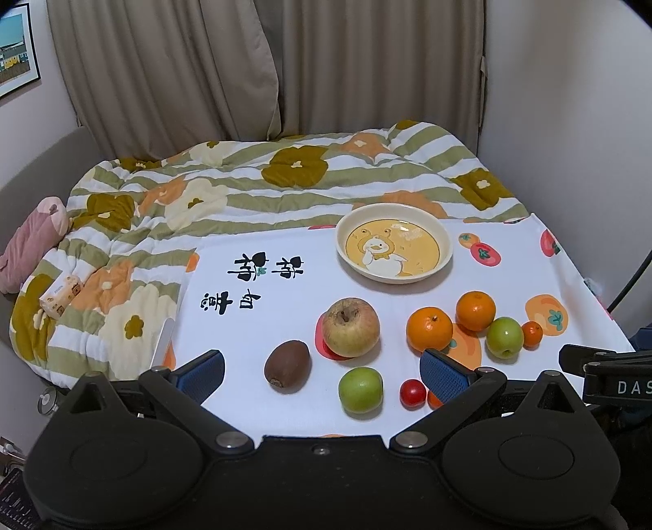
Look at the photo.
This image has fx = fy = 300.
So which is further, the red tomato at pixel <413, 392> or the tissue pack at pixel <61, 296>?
The more distant is the tissue pack.
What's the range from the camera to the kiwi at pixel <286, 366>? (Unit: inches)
I'd say 13.6 inches.
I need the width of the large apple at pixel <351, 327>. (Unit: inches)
I'd estimate 2.8 inches.
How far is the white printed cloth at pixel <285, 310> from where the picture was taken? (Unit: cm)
I'd estimate 44.5 centimetres.
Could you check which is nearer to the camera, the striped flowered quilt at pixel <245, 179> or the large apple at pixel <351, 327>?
The large apple.
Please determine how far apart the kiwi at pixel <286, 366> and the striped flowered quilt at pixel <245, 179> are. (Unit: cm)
The distance is about 91.0 centimetres.
